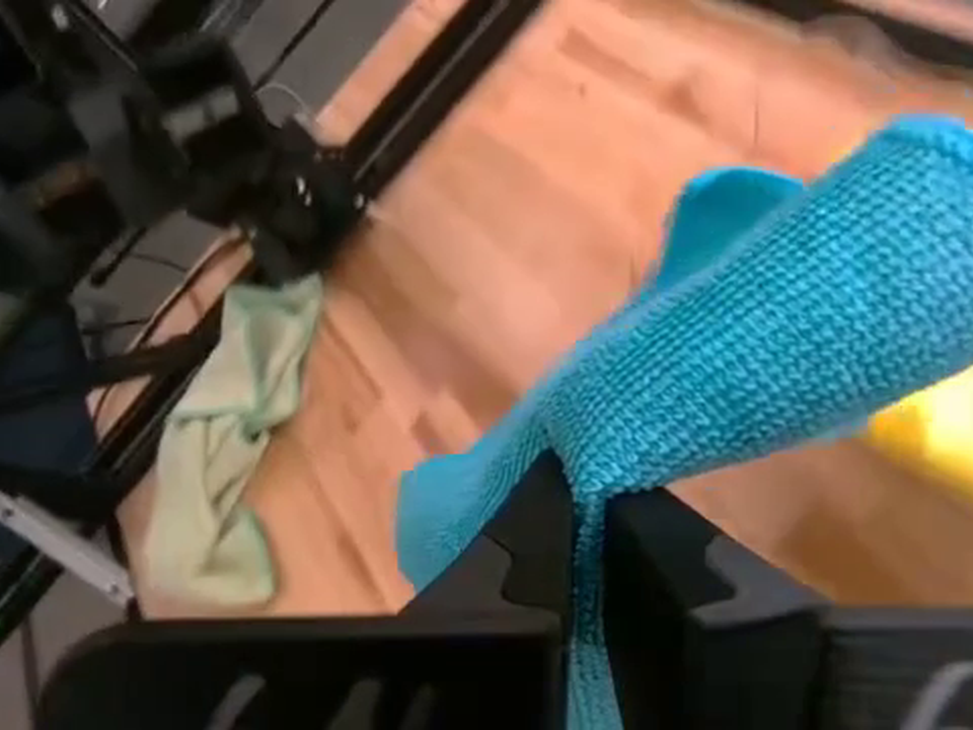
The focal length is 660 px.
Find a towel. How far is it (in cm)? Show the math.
Pixel: (207, 544)
Edge pixels: (203, 604), (254, 287)
Apparent span = sqrt((254 - 203)**2 + (604 - 287)**2) = 321 px
True span ~ 27.7 cm
Distance = focal length * true span / apparent span = 660 * 27.7 / 321 = 57.0 cm
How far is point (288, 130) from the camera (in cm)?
66.8
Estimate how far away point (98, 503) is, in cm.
66.7
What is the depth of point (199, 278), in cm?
73.6
